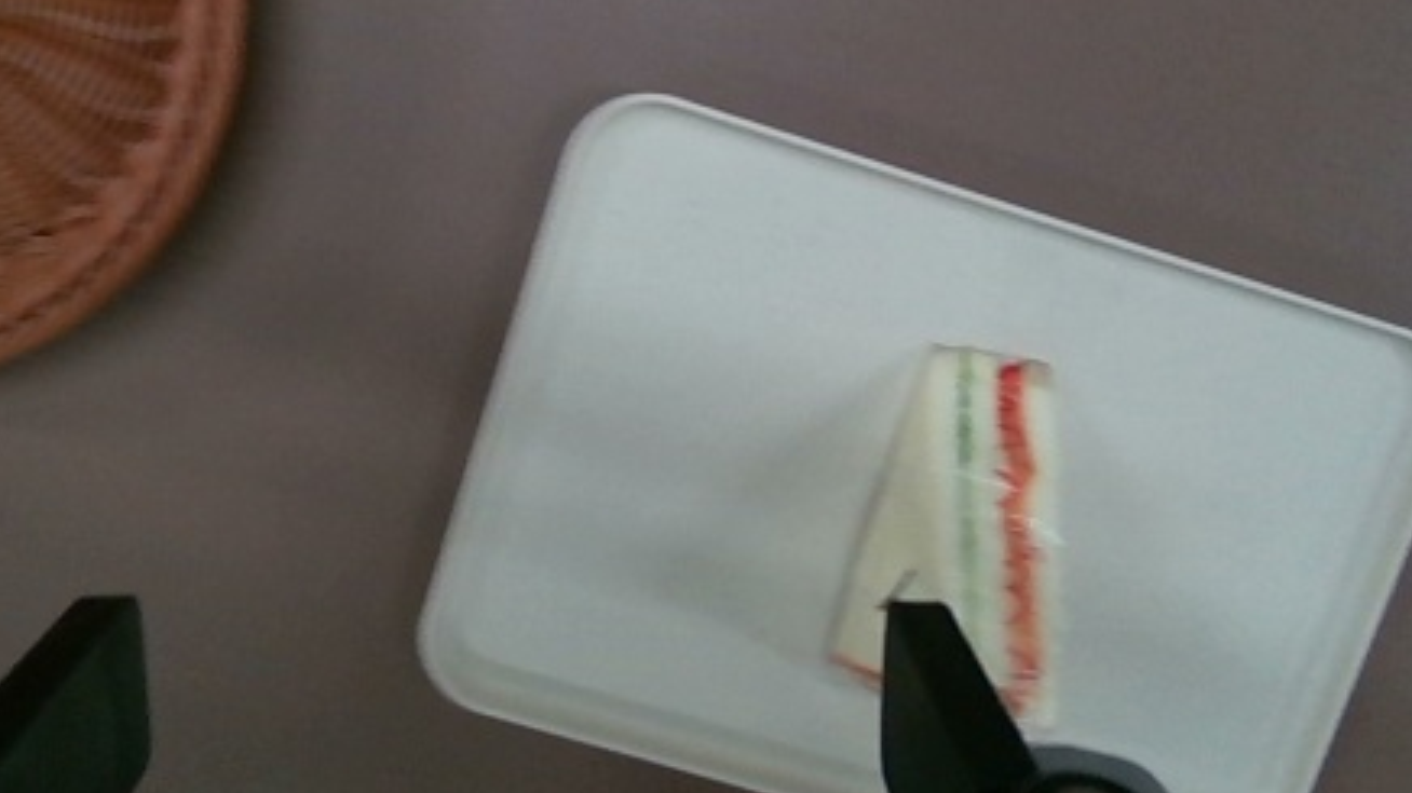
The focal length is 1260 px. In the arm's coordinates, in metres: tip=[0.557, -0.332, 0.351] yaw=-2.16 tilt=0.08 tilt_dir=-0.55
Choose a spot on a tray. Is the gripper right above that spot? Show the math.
Tray: pixel (675, 396)
Spot straight below the gripper: (586, 267)
Error right in the picture ~ 0.035 m
Error up in the picture ~ -0.055 m
Picture right, in the arm's axes = (cos(yaw), sin(yaw)) = (cos(-2.16), sin(-2.16)) = (-0.556, -0.831)
Picture up, in the arm's axes = (-sin(yaw), cos(yaw)) = (0.831, -0.556)
Move = error right * picture right + error up * picture up = 0.035 * (-0.556, -0.831) + (-0.055) * (0.831, -0.556) = (-0.065, 0.001) m
Goal = tip + move = (0.557, -0.332) + (-0.065, 0.001) = (0.492, -0.331) m
Length of the move = sqrt((-0.065)**2 + 0.001**2) = 0.065 m
Lined up (within 0.02 m)? 0.065 >= 0.02, so no
